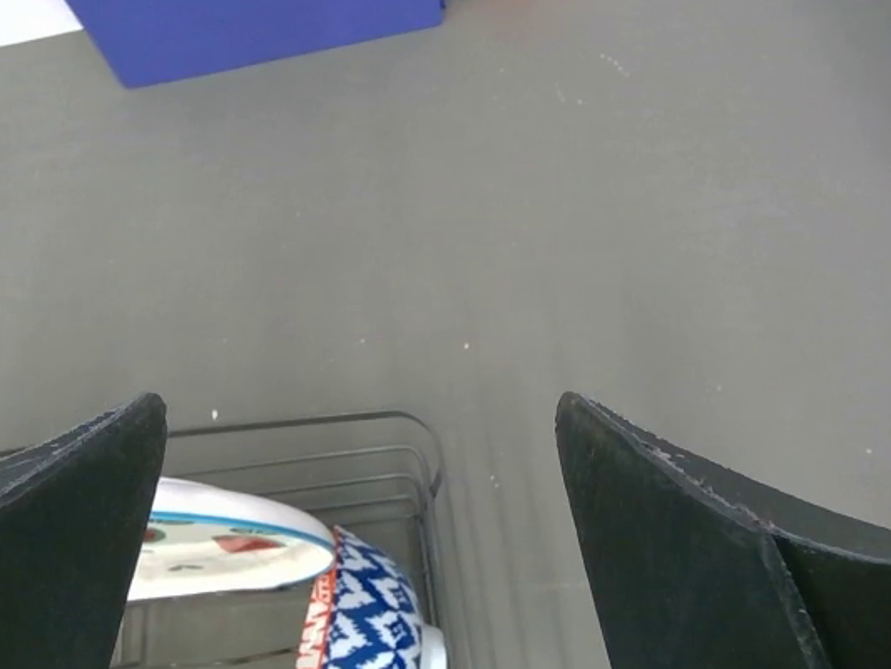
lateral correction for the bowl at (x=368, y=631): Right 1 mm
